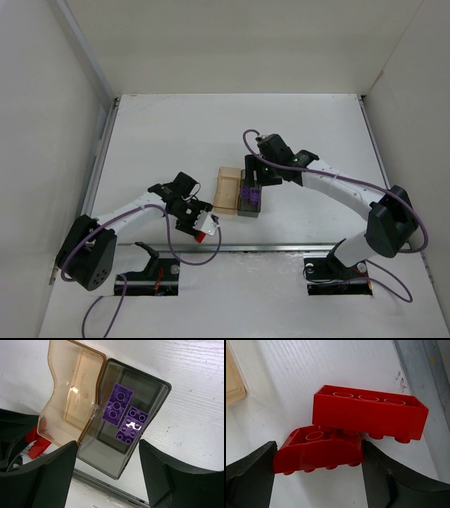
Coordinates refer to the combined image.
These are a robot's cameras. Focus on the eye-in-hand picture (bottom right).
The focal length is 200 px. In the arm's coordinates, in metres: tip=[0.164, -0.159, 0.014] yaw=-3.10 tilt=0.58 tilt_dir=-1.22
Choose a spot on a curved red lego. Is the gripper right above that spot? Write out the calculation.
Curved red lego: pixel (317, 451)
Where the gripper would land: (318, 445)
Error right in the image ≈ 0.006 m
Error up in the image ≈ 0.010 m, after correcting for the viewing angle (in raw pixels, the point is below the landing spot)
Image right, in the arm's axes = (cos(yaw), sin(yaw)) = (cos(-3.10), sin(-3.10)) = (-0.999, -0.042)
Image up, in the arm's axes = (-sin(yaw), cos(yaw)) = (0.042, -0.999)
Move = error right × image right + error up × image up = 0.006 × (-0.999, -0.042) + 0.010 × (0.042, -0.999) = (-0.006, -0.010) m
Goal = tip + move = (0.164, -0.159) + (-0.006, -0.010) = (0.158, -0.169) m
Length of the move = √((-0.006)² + (-0.010)²) = 0.012 m
Lined up (within 0.02 m)? 0.012 < 0.02, so yes
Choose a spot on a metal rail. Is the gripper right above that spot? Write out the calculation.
Metal rail: pixel (425, 376)
Where the gripper would land: (318, 445)
Error right in the image ≈ 0.074 m
Error up in the image ≈ 0.050 m
Image right, in the arm's axes = (cos(yaw), sin(yaw)) = (cos(-3.10), sin(-3.10)) = (-0.999, -0.042)
Image up, in the arm's axes = (-sin(yaw), cos(yaw)) = (0.042, -0.999)
Move = error right × image right + error up × image up = 0.074 × (-0.999, -0.042) + 0.050 × (0.042, -0.999) = (-0.072, -0.053) m
Goal = tip + move = (0.164, -0.159) + (-0.072, -0.053) = (0.092, -0.212) m
Length of the move = √((-0.072)² + (-0.053)²) = 0.089 m
Lined up (within 0.02 m)? 0.089 ≥ 0.02, so no
